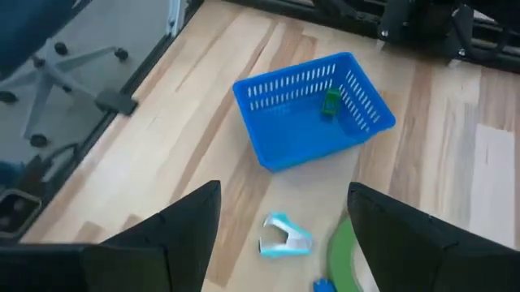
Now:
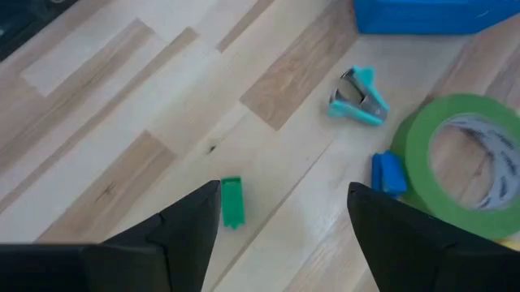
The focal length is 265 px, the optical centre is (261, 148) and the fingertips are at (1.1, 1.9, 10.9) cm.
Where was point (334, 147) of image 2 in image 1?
[278, 288]
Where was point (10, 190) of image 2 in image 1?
out of view
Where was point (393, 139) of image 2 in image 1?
[326, 261]
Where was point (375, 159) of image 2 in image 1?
[315, 286]
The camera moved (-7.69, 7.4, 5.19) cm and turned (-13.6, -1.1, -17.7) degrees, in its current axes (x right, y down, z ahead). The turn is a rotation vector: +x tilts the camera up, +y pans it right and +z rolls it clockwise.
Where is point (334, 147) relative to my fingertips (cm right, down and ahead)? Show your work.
Match in image 1: (278, 288)
Lens distortion: small
Without the rotation = (278, 288) rotated by (13.6, 1.1, 17.7) degrees = (251, 216)
Disparity in x = 251 − 334 = -83 px
Pixels from centre = 251 − 261 = -10 px
Depth = (focal length × move right − pixels from centre × move ahead) ÷ disparity = (265 × (-7.69) − (-10) × 5.19) ÷ (-83) = (-2037.85 − (-51.9)) ÷ (-83) = -1985.95 ÷ (-83) = 23.9 cm
Right of the camera = (x − centre x) × depth ÷ focal length = (334 − 261) × 23.9 ÷ 265 = 6.6 cm
Down from the camera = (y − centre y) × depth ÷ focal length = (147 − 148) × 23.9 ÷ 265 = -0.1 cm
Offset = (right, down, depth) − fingertips = (6.6, -0.1, 23.9) − (1.1, 1.9, 10.9) = (5.5, -2.0, 13.0) cm
Between the fingers? no
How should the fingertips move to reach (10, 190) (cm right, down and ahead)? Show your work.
Match in image 1: out of view, so can't triangulate
Depth ≈ 21.4 cm
Right of the camera ≈ -20.5 cm
Down from the camera ≈ 3.4 cm
Offset = (right, down, depth) − fingertips = (-20.5, 3.4, 21.4) − (1.1, 1.9, 10.9) = (-21.6, 1.5, 10.5) cm
Between the fingers? no
